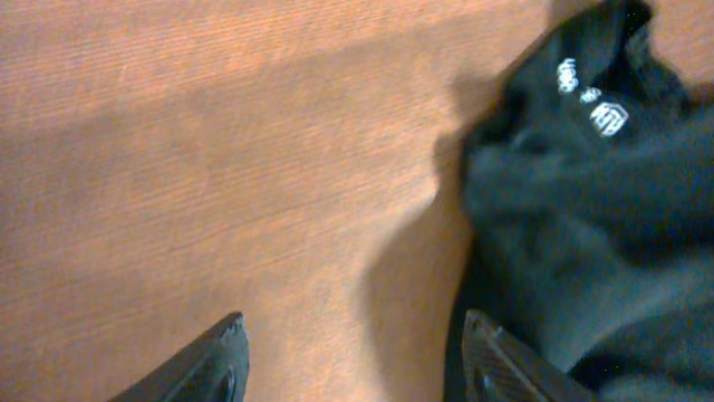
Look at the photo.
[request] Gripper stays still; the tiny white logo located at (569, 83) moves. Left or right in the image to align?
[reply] left
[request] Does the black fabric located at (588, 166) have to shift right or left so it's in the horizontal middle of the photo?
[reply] left
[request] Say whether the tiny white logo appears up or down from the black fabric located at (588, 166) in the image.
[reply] up
